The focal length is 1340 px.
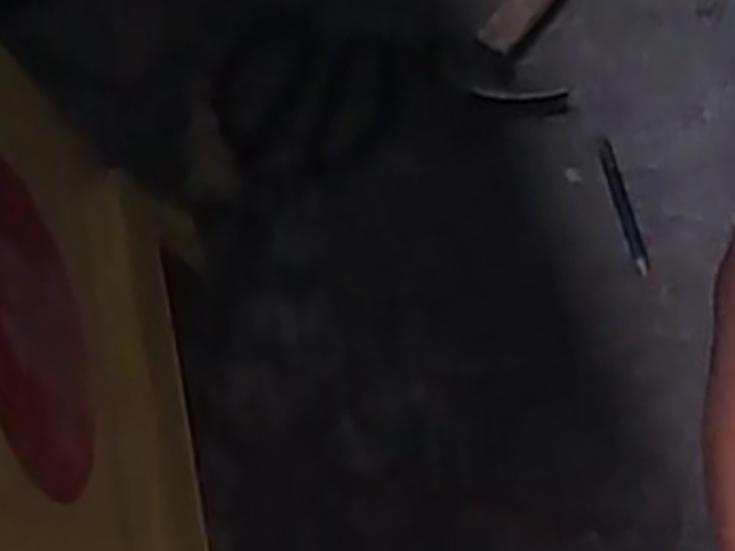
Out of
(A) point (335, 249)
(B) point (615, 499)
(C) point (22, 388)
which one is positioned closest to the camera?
(C) point (22, 388)

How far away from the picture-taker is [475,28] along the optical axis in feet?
2.47

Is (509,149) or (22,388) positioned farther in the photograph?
(509,149)

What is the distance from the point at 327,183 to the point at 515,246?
111 mm

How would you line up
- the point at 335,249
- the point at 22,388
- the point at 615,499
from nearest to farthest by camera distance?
the point at 22,388 → the point at 615,499 → the point at 335,249

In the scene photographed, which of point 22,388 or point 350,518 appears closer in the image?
point 22,388

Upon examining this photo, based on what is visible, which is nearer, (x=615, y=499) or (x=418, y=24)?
(x=615, y=499)

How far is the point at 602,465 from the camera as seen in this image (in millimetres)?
681

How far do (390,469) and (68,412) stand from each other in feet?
0.87

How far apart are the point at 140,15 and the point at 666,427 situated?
0.37 m

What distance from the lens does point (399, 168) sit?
74.9cm

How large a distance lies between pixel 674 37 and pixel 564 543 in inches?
11.81

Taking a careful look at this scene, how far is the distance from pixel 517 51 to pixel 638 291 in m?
0.16

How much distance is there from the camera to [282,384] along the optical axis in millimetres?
714

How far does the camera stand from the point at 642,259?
0.72 m

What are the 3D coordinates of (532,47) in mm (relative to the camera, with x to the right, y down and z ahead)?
(94, -130, 764)

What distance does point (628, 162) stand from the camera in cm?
74.2

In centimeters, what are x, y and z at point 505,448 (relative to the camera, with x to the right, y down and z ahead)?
(7.2, 9.0, 69.4)

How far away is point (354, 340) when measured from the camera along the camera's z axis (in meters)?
0.72

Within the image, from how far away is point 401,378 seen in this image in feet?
2.35

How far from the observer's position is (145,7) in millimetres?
765

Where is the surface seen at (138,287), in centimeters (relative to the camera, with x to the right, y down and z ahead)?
(-9.9, 0.5, 58.3)

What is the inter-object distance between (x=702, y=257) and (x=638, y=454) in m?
0.12
